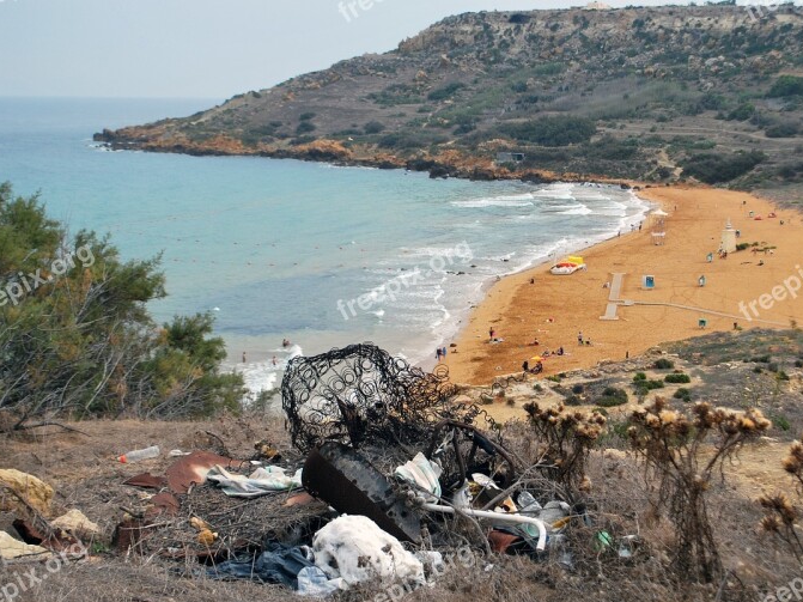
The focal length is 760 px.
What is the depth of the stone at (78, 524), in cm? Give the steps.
Edges: (54, 518), (99, 534)
Physical span ≈ 32.8 cm
Span in pixels = √((99 − 54)² + (534 − 518)²) = 48 px
Depth = focal length × physical span ÷ span in pixels = 760 × 32.8 ÷ 48 = 519.3 cm
